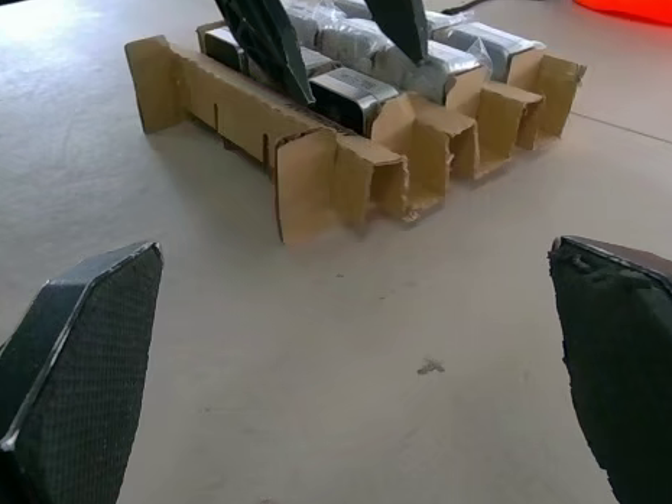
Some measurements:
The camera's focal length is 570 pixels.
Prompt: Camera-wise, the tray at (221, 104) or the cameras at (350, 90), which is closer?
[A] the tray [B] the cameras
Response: [B]

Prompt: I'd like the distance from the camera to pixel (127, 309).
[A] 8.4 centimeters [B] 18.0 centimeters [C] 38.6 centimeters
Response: [A]

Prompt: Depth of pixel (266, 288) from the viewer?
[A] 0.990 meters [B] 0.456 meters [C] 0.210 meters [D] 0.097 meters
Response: [C]

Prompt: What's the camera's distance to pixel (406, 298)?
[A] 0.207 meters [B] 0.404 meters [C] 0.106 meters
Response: [A]

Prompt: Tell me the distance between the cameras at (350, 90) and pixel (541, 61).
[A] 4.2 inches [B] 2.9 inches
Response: [A]

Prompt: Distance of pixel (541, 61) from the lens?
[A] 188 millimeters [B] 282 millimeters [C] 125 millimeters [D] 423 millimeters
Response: [B]

